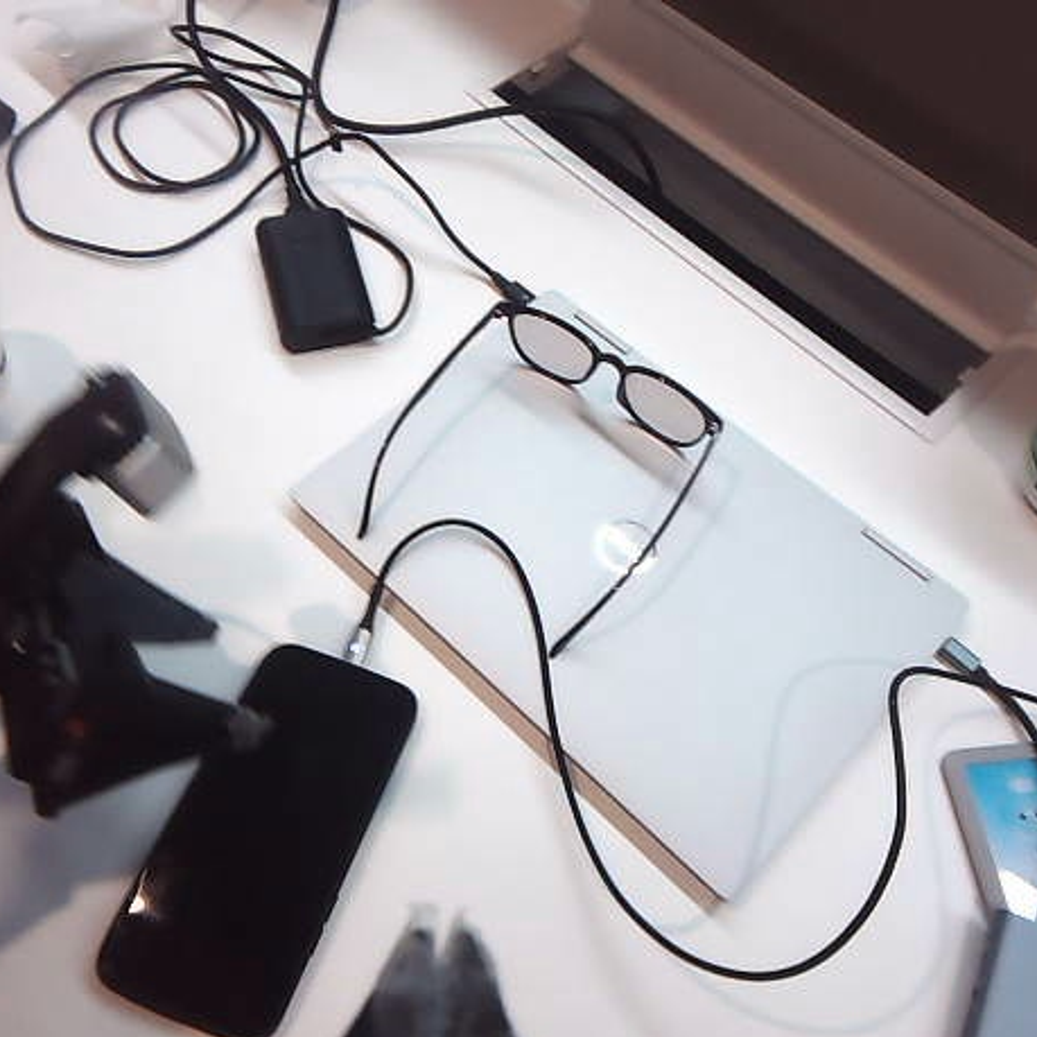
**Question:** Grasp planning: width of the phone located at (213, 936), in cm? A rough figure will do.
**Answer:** 8cm

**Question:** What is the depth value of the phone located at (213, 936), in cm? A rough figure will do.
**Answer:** 43cm

